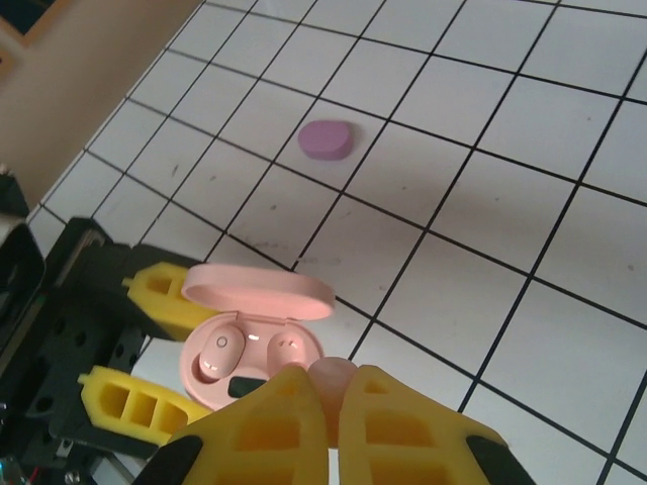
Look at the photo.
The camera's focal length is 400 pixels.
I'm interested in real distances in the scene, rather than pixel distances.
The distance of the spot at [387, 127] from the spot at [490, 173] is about 4.8 inches.
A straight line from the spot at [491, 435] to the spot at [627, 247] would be 13.8 inches long.
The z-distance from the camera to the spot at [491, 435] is 2.5 inches.
